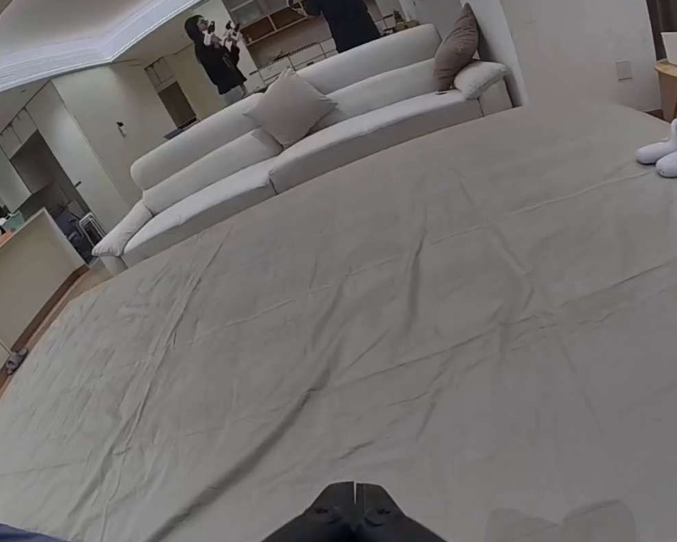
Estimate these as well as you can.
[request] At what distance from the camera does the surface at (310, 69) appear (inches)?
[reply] Approximately 92 in.
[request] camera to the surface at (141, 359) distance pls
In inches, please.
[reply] Approximately 26 in.
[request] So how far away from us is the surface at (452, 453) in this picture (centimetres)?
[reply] Approximately 29 cm.
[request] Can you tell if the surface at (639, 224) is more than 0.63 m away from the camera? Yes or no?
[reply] No.
